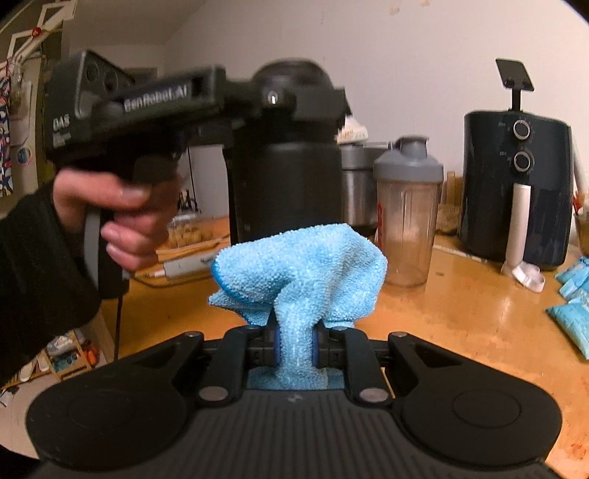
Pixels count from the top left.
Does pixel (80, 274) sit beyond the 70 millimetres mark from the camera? yes
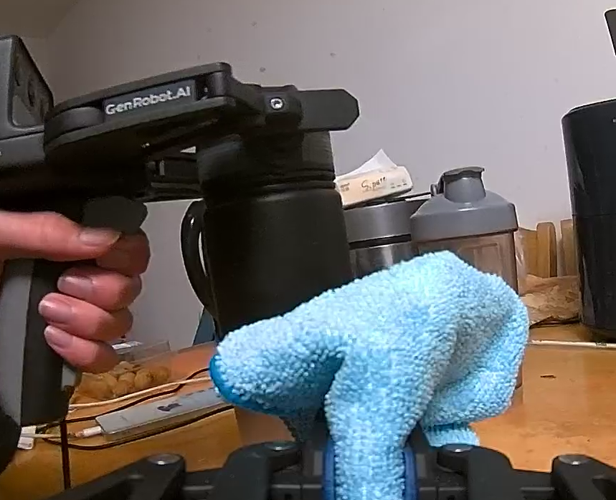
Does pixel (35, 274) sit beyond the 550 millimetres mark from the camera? no
